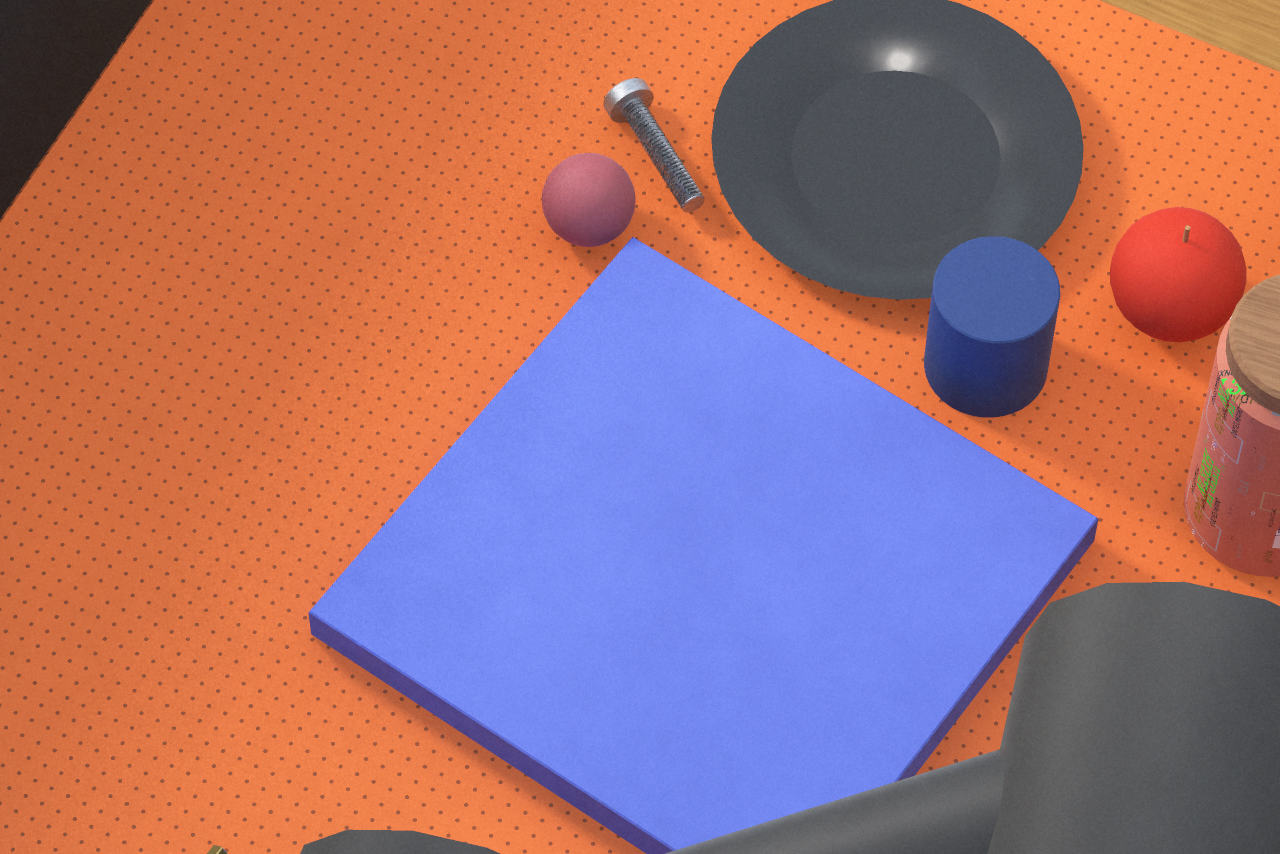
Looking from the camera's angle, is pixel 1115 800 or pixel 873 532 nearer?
pixel 1115 800

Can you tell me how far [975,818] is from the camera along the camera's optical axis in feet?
4.207

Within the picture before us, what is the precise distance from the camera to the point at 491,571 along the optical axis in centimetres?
188.4

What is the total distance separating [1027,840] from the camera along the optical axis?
4.122ft

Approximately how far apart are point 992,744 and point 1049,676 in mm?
582

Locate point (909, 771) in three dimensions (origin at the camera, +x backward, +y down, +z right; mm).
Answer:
(-1845, 146, 114)

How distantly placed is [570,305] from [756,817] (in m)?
0.280

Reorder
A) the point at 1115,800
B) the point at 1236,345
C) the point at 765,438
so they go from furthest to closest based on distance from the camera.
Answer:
1. the point at 765,438
2. the point at 1236,345
3. the point at 1115,800

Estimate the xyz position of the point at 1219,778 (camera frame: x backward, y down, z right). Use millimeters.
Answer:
(-1246, 101, 166)

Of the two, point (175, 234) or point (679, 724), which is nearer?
point (679, 724)

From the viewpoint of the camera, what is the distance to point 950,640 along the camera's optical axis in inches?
73.56

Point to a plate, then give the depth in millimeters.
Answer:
(893, 141), 2023 millimeters

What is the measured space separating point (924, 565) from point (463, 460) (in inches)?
8.17

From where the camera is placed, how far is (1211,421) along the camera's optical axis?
1.842 meters

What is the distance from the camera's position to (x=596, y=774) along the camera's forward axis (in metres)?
1.834

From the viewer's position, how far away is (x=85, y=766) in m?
1.859

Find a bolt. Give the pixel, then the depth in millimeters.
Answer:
(652,138), 2009 millimeters

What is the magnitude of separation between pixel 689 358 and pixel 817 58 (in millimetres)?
184

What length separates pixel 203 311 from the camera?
77.85 inches
